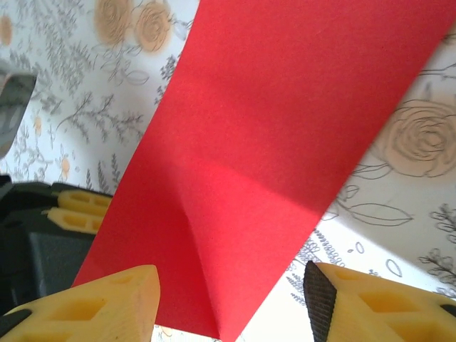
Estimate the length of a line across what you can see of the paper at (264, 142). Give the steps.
Physical size ≈ 9.4 cm
Opposite edges: (171, 79), (338, 192)
Size in pixels = sqrt((338 - 171)^2 + (192 - 79)^2) = 202 px
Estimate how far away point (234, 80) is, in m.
0.125
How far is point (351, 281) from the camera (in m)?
0.074
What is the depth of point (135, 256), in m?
0.129
